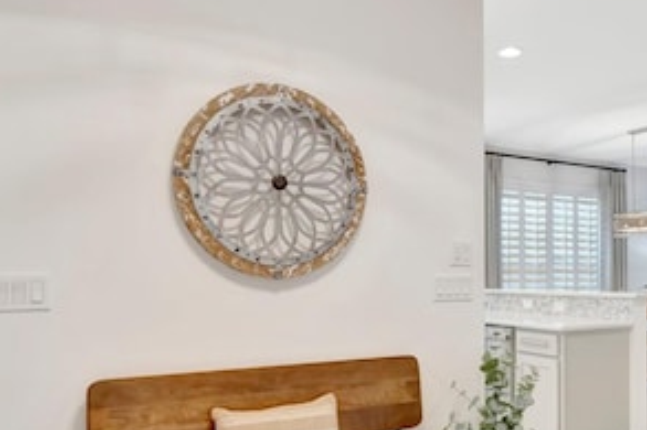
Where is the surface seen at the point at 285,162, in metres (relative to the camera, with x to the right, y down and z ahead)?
(-0.12, -0.19, 2.44)

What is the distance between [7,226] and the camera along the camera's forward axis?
2136 millimetres

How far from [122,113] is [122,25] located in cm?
29

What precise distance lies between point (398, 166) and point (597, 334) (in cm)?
196

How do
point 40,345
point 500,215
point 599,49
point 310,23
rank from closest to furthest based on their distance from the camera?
point 40,345, point 310,23, point 599,49, point 500,215

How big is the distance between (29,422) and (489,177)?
599 centimetres

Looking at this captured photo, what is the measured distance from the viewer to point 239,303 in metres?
2.36

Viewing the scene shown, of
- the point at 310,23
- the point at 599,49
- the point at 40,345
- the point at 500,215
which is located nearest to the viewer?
the point at 40,345

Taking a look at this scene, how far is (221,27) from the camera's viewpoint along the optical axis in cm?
245

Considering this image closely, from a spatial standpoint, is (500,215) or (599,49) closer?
(599,49)

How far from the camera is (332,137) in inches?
99.0

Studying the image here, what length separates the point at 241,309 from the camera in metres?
2.36

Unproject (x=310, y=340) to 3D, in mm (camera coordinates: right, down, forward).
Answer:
(-37, 491, 2438)

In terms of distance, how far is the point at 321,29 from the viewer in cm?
260

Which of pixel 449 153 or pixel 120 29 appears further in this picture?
pixel 449 153

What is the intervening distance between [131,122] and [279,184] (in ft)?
1.69

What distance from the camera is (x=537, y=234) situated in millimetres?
7457

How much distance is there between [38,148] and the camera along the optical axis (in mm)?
2190

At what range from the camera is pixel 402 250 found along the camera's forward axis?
2642 millimetres

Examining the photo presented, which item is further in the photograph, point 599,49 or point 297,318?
point 599,49

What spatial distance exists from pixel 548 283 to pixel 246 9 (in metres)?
6.02

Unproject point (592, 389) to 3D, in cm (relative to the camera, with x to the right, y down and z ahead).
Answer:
(169, 109, 363)

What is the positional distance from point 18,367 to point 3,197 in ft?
1.71
